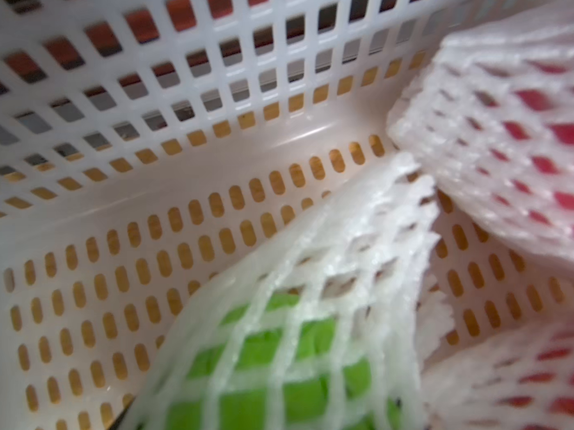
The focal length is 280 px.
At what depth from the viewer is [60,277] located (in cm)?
10.6

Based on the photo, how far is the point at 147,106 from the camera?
8.5cm

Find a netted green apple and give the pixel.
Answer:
[266, 395]

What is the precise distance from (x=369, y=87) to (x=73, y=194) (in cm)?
12.6

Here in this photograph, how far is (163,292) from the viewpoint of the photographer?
0.109 metres

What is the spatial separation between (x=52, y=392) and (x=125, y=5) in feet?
0.426

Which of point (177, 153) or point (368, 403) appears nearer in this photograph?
point (368, 403)

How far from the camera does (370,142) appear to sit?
0.123 m

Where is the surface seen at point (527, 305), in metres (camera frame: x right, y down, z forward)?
(0.097, 0.035, 0.122)

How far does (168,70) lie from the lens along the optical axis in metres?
0.080

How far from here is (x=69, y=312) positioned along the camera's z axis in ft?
0.342

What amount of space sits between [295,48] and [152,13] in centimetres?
4.2

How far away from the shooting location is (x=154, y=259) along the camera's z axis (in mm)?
110

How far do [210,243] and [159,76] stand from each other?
0.200 ft

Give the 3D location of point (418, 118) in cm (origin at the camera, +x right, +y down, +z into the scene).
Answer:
(4.1, -2.9, 9.3)

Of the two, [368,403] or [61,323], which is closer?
[368,403]

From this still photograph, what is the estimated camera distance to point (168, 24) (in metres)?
0.068

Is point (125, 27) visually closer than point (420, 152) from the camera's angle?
Yes
